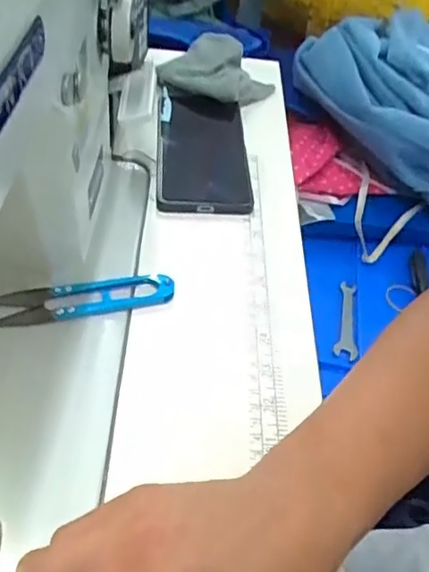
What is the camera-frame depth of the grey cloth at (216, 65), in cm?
59.6
